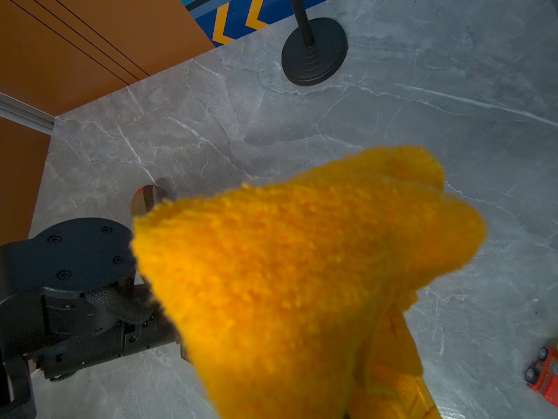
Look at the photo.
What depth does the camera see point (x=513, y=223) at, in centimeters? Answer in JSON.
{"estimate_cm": 24.6}

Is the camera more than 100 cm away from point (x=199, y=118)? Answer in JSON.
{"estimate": false}

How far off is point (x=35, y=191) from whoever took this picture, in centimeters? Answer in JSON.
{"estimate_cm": 71.0}

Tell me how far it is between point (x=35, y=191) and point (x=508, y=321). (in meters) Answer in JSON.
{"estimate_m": 1.056}

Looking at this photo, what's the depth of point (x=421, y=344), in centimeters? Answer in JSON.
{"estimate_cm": 26.3}

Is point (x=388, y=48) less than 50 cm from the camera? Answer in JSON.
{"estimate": true}

